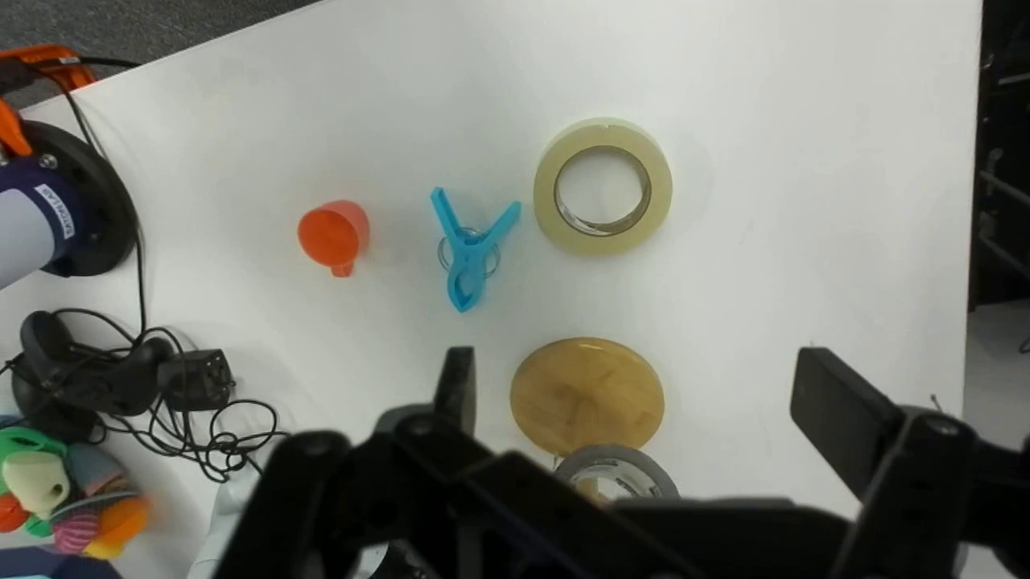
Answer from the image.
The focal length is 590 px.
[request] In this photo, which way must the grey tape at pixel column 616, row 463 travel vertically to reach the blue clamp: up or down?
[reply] up
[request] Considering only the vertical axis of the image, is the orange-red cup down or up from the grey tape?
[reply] up
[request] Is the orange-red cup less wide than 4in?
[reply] Yes
